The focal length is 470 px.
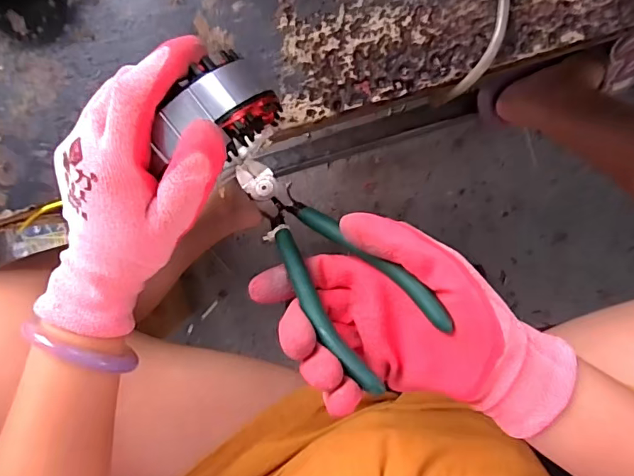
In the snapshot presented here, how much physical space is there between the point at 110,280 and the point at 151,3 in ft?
0.615

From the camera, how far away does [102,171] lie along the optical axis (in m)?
0.221

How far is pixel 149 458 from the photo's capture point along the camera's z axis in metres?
0.368

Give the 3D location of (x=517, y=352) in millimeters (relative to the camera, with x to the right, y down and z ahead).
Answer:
(102, 58, 245)

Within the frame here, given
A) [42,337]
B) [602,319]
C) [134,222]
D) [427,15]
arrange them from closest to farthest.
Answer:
[134,222], [42,337], [427,15], [602,319]

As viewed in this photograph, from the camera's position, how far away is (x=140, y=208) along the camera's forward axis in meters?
0.232

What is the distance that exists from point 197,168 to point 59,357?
0.141m

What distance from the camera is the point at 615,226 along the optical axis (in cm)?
85.4

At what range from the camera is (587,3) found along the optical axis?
297 mm

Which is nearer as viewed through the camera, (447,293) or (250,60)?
(447,293)

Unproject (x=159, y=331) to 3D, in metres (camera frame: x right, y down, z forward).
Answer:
(-0.298, 0.176, 0.873)

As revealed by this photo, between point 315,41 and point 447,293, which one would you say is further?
point 315,41

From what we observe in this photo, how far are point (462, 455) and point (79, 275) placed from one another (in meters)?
0.287

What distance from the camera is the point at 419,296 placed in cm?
24.0

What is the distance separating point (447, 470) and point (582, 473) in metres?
0.100

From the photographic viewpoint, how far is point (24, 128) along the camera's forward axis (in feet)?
1.036

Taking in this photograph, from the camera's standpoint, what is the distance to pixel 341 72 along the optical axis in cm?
30.7

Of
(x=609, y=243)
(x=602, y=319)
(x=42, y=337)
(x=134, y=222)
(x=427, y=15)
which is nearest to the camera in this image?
(x=134, y=222)

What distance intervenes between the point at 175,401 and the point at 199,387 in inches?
0.93

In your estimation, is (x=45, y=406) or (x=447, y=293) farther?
(x=45, y=406)

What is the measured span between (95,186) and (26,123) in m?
0.140

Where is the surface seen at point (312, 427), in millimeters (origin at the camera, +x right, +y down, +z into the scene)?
(-5, 166, 412)

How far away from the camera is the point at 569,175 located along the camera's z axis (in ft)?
2.741
